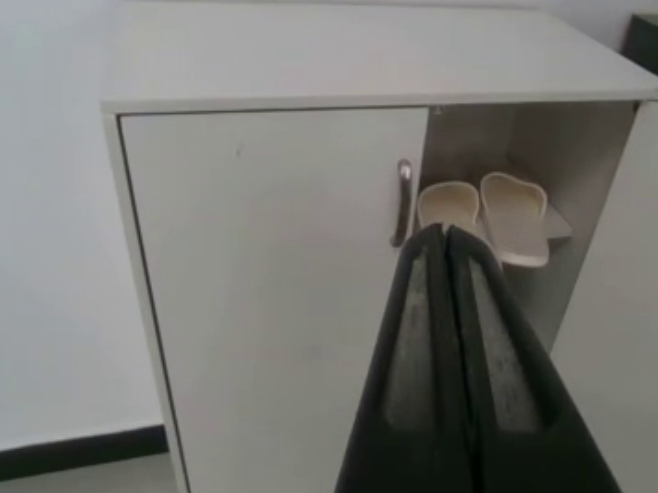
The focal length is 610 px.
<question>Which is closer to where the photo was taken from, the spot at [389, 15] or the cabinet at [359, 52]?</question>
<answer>the cabinet at [359, 52]</answer>
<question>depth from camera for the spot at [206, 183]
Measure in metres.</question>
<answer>0.467 metres</answer>
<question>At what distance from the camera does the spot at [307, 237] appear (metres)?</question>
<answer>0.521 metres</answer>
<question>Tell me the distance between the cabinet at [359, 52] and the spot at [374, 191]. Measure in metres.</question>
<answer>0.127 metres</answer>
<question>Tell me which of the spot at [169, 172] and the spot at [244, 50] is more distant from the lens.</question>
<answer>the spot at [244, 50]</answer>
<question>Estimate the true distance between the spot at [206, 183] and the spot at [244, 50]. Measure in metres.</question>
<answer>0.131 metres</answer>
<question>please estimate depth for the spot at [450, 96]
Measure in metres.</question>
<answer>0.474 metres</answer>
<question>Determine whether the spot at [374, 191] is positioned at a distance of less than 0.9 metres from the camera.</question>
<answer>yes</answer>
